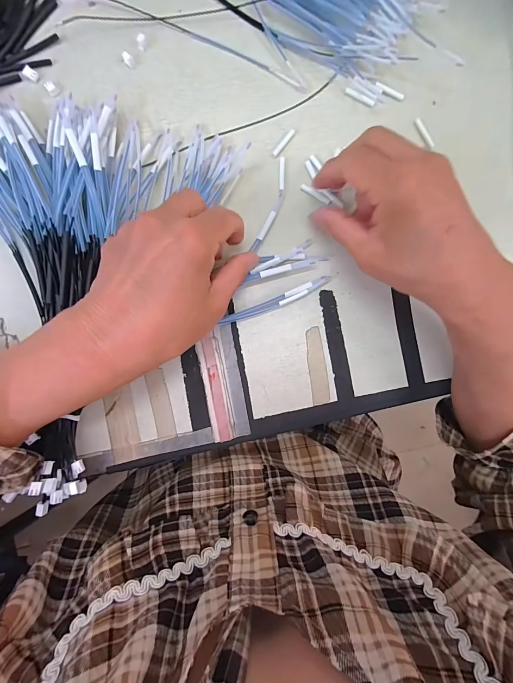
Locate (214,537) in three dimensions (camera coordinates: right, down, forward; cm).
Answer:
(-2.8, 13.0, 20.9)

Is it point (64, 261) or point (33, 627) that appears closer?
point (33, 627)

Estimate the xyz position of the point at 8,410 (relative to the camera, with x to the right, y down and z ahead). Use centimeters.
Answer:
(-13.0, 3.6, 16.5)

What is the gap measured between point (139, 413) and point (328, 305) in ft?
0.565

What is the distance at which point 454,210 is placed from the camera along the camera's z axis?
181mm

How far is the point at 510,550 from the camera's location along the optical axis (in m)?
0.216

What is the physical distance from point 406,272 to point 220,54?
22.4cm

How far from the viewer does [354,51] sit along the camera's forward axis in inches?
9.74

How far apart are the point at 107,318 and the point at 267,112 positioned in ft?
0.688

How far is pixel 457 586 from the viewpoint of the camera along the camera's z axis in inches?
7.02

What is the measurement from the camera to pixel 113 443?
24.3 centimetres

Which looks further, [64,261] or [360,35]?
[360,35]

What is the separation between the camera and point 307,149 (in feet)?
0.832

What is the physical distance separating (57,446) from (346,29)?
0.377 m

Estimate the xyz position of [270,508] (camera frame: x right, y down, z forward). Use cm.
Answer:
(1.0, 11.7, 22.1)

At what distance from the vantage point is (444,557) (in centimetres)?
18.9

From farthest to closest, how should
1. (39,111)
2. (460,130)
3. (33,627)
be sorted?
1. (460,130)
2. (39,111)
3. (33,627)

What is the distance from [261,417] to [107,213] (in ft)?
0.625

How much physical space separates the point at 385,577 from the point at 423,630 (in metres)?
0.030

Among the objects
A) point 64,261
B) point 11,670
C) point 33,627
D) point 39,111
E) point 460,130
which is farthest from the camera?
point 460,130

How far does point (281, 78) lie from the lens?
0.825 feet

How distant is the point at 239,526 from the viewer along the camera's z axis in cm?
20.7

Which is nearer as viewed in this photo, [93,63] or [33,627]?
[33,627]
